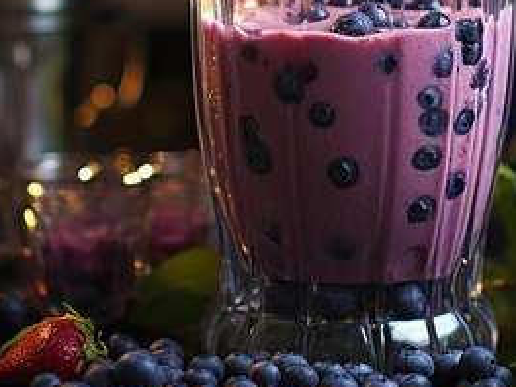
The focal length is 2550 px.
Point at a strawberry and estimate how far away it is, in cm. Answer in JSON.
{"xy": [47, 350], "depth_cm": 98.8}
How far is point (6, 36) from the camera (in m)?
1.397
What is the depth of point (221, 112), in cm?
103.7
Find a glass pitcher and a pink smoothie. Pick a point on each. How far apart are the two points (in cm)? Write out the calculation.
Glass pitcher: at (352, 90), depth ~ 100.4 cm
Pink smoothie: at (356, 141), depth ~ 101.0 cm
Offset in the image plane ~ 2.0 cm
Depth offset = 101.0 - 100.4 = 0.6 cm
Total distance = sqrt(offset in the image plane**2 + depth offset**2) = sqrt(2.0**2 + 0.6**2) = 2.1 cm
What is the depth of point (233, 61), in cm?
102.3
